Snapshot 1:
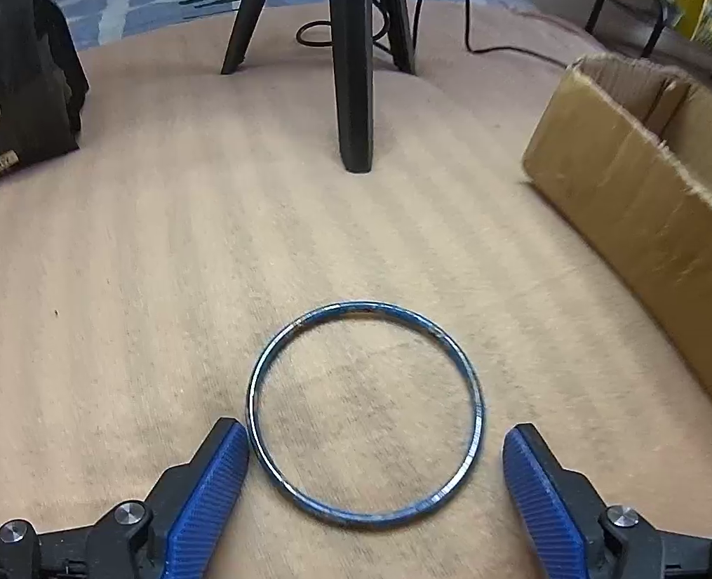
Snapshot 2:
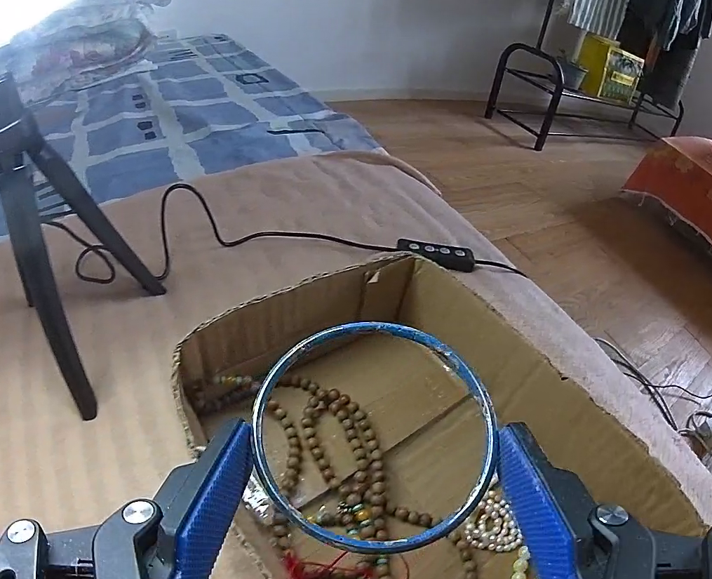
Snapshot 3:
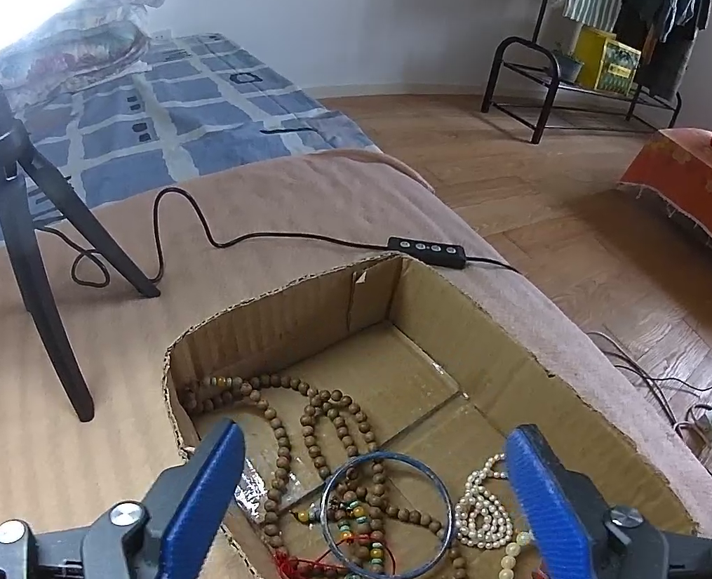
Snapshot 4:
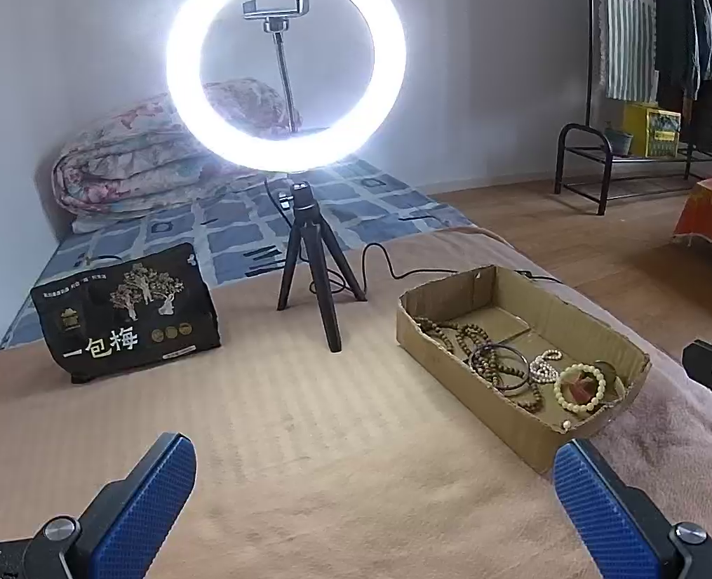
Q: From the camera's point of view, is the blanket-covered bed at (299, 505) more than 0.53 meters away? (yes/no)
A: no
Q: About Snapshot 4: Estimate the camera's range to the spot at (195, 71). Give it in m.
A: 0.399
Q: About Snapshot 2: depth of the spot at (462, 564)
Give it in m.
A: 0.183
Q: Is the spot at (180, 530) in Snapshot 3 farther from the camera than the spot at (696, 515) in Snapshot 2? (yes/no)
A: no
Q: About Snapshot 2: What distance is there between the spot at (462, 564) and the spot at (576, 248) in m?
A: 1.052
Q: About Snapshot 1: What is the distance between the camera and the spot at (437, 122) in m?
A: 0.224
